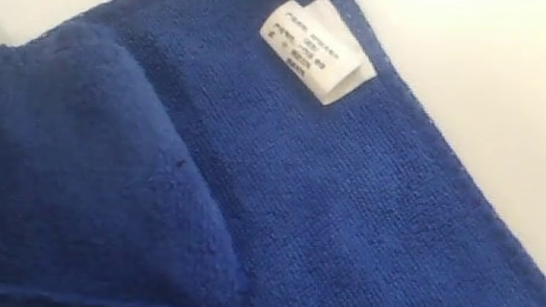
Relative to the camera, the blue towel sits at a depth of 12.7cm.
The physical width of the white tag at (x=331, y=64) comes out to 1.8cm.
The estimated length of the white tag at (x=331, y=64) is 2.7cm.
The z-distance from the camera to the white tag at (x=331, y=64) is 13.8cm.
